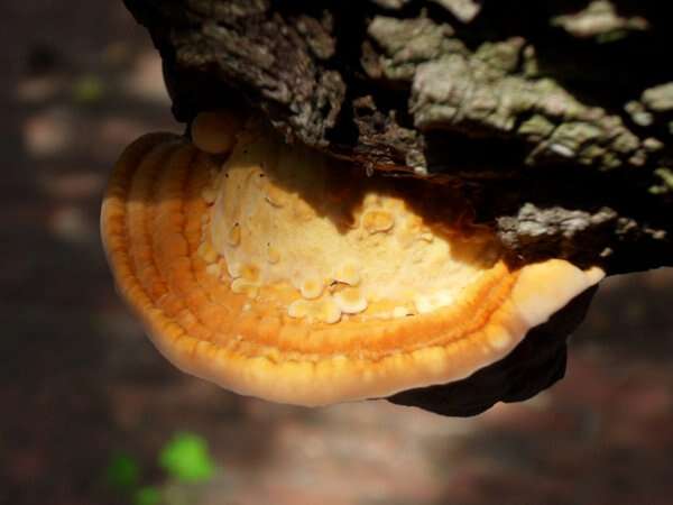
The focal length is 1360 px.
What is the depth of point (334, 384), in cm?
30.3
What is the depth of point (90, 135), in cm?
91.8
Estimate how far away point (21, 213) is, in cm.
84.1
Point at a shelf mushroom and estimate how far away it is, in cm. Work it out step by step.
Location: (313, 268)
Edge pixels: (101, 218), (542, 322)
Size in pixels = √((542 - 101)² + (322 - 218)²) = 453 px
True size ≈ 10.6 cm
Distance from the camera = focal length · true size / size in pixels = 1360 · 10.6 / 453 = 31.8 cm
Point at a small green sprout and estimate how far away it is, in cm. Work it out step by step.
Location: (187, 458)
Edge pixels: (166, 444), (212, 475)
Size in pixels = √((212 - 166)² + (475 - 444)²) = 55 px
True size ≈ 2.8 cm
Distance from the camera = focal length · true size / size in pixels = 1360 · 2.8 / 55 = 69.2 cm
